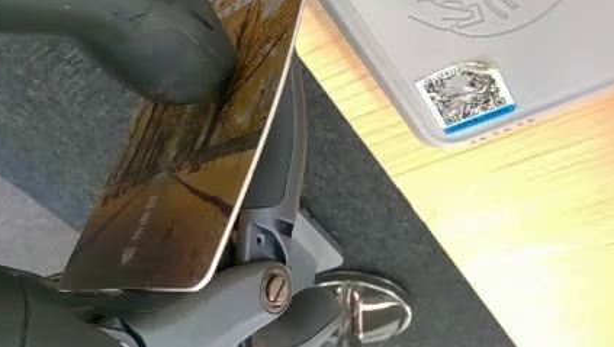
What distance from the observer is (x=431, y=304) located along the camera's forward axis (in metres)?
1.76

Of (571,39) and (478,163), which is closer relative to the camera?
(571,39)

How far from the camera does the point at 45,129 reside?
132.9cm

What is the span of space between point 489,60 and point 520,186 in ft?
0.32

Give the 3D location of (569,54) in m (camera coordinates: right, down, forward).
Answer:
(0.073, -0.034, 0.190)

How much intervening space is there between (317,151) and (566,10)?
1158 mm

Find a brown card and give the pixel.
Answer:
(211,112)

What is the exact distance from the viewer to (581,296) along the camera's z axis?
1.084ft

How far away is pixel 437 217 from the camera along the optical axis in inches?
11.52

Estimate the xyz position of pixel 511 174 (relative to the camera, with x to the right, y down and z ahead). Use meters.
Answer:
(0.082, 0.000, 0.271)

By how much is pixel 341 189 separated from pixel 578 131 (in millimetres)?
1172

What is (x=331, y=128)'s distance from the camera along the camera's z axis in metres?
1.29

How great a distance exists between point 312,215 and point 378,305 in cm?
40.5

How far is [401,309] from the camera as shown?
69.52 inches

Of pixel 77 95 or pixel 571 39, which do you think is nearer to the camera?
pixel 571 39

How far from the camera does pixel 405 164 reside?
26.9cm

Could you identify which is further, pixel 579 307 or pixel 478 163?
pixel 579 307

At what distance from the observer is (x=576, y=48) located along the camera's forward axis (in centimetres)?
18.8
